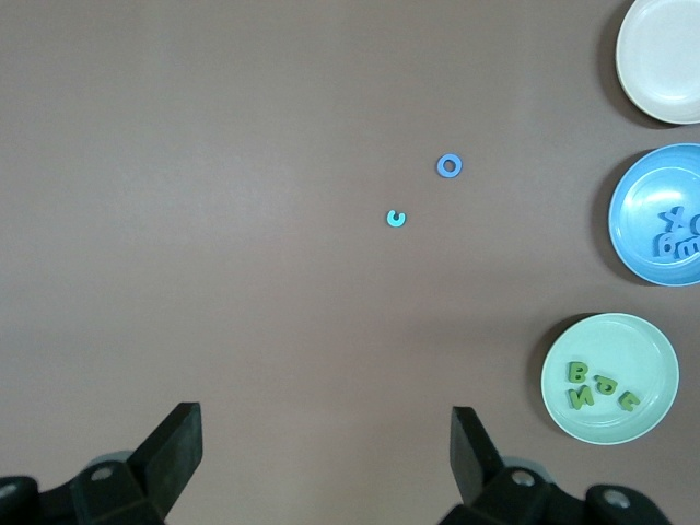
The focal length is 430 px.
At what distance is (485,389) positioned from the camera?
0.640m

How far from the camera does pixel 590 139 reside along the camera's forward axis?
599 mm

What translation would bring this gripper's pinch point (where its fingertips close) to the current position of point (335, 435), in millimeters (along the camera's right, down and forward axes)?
(-18, 198, 488)

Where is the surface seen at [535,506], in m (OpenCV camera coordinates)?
(0.041, 0.054, 0.095)

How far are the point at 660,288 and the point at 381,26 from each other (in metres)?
0.554

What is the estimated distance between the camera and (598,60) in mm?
589

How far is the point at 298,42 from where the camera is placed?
592 millimetres

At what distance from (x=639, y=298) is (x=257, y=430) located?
608 millimetres

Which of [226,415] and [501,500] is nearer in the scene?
[501,500]

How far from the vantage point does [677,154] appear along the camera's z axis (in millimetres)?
585

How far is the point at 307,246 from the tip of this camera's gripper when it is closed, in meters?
0.470

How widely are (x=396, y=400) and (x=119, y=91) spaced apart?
0.608m

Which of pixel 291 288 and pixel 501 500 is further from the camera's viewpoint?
pixel 291 288

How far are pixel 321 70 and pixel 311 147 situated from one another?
0.107 meters

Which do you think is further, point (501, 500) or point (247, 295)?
point (247, 295)

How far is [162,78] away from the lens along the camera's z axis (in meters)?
0.600

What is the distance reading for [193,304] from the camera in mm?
634

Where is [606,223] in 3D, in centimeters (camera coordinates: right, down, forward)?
(36.8, -6.3, 61.2)

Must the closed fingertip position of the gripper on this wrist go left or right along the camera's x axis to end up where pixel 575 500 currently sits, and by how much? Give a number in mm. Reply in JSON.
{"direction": "right", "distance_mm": 66}

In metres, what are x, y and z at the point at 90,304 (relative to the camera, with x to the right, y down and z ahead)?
(-0.398, 0.057, 0.636)

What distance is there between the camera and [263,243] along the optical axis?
24.52 inches

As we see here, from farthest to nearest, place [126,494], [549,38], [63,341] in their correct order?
[63,341] → [549,38] → [126,494]

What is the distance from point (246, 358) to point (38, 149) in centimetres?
43.0

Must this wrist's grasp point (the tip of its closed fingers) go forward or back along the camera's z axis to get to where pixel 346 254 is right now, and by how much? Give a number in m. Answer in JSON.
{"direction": "forward", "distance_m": 0.458}

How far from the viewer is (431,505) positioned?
2.170 feet

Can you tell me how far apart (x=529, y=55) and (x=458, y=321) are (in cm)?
39.0

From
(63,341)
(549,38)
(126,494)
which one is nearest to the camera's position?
(126,494)
